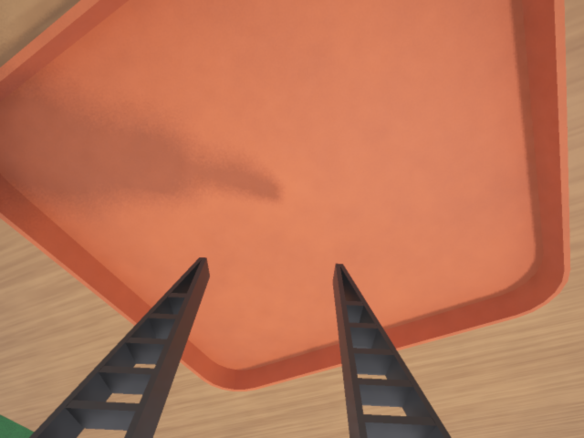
- How far into the scene is the tray near x=296, y=166, counting from the camera?
- 0.178 m
- What depth would a depth sensor at the camera report for point x=56, y=33?
- 0.126 m
- What's the range from the camera to point x=75, y=55?
- 0.148 m
- Point x=401, y=85 is less than 0.24 m from camera, true?
- Yes
- How far from the camera would you say point x=197, y=172 is?
- 0.181 m
- does point x=258, y=174 sit closer to the lens than point x=412, y=55 does
- No
